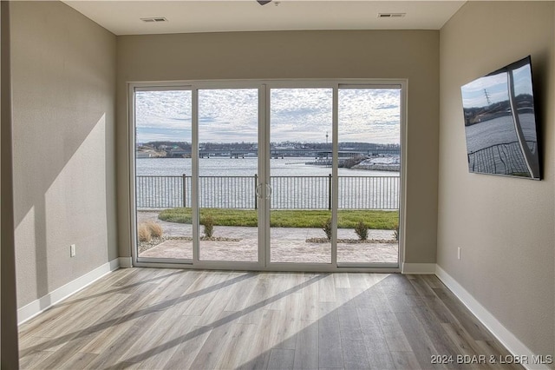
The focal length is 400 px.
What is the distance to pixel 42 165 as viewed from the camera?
139 inches

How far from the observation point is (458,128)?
3.95 m

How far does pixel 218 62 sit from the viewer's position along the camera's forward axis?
4730 mm

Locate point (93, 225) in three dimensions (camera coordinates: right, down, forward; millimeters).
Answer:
(-2001, 438, 4383)

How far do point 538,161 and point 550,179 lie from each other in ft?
0.43

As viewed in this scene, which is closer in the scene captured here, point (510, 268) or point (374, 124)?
point (510, 268)

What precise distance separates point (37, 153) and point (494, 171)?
3722 millimetres

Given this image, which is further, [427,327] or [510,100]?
[427,327]

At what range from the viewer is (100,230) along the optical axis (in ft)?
14.9

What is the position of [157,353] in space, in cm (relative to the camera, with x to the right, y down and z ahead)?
(-83, 116, 278)

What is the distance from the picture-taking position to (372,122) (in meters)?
4.76

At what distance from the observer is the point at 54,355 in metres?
2.75

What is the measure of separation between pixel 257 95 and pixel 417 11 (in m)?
1.91

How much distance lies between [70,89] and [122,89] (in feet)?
3.18

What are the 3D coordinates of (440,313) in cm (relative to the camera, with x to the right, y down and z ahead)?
(142, 112, 350)

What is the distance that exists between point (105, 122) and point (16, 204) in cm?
163

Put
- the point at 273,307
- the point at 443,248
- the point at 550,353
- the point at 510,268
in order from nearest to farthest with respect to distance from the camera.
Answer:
the point at 550,353 < the point at 510,268 < the point at 273,307 < the point at 443,248

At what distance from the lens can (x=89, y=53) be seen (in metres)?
4.27

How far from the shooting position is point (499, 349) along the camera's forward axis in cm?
286

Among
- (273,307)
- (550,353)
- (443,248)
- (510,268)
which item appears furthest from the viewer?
(443,248)

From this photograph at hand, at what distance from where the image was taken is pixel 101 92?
178 inches

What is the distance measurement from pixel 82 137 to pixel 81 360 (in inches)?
91.0
